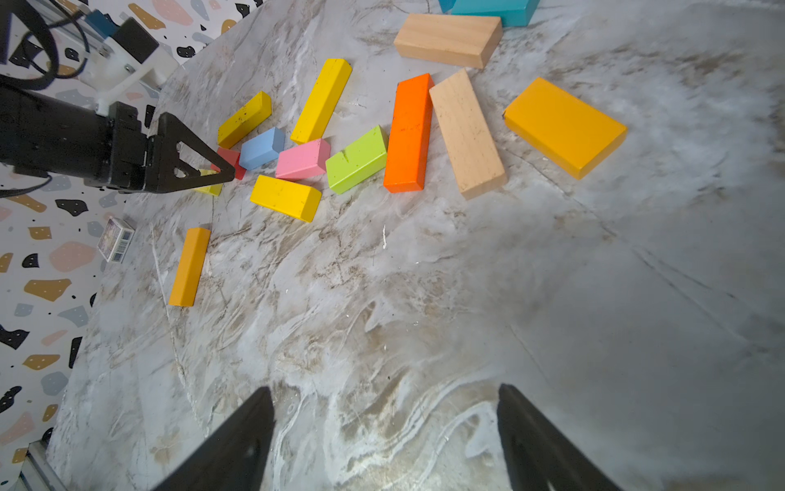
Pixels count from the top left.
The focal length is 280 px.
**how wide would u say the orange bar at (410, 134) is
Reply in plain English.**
I'd say 1.2 in.

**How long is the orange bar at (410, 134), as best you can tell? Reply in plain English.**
I'd guess 3.6 in.

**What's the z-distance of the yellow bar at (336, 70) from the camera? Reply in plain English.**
Roughly 11.0 in.

